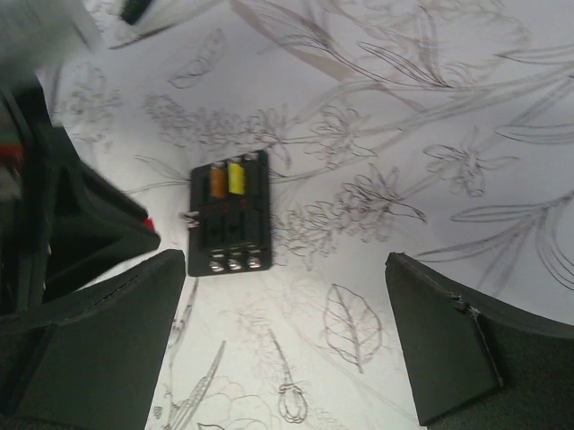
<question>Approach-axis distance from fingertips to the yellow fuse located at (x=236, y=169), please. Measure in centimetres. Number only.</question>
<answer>8.8</answer>
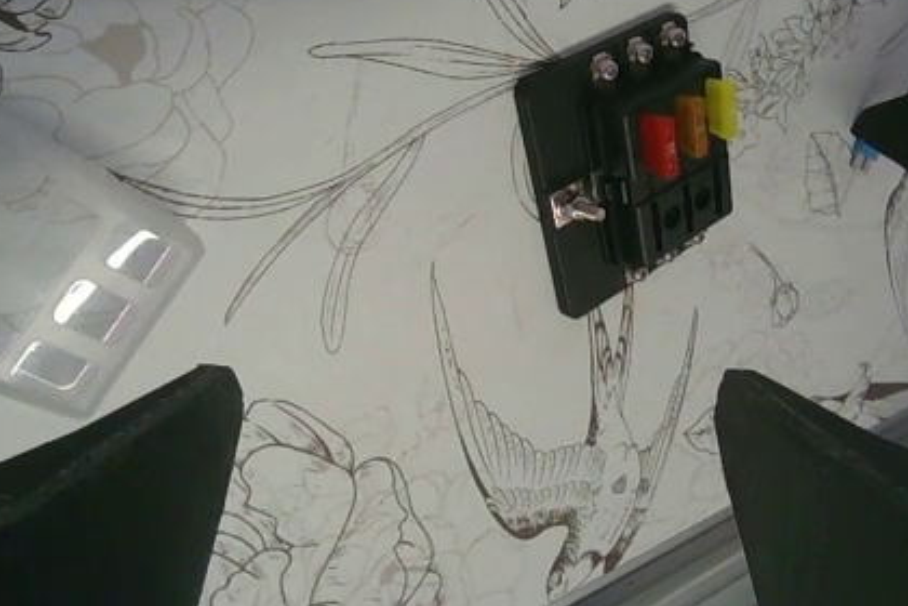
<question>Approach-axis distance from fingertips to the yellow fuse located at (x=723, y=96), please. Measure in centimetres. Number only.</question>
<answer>13.2</answer>
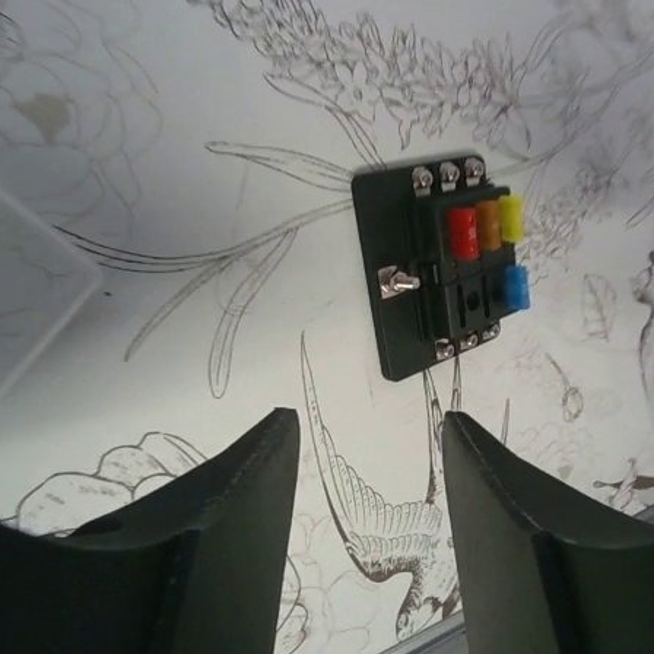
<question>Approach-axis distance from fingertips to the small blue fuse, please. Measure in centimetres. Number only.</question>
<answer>10.1</answer>
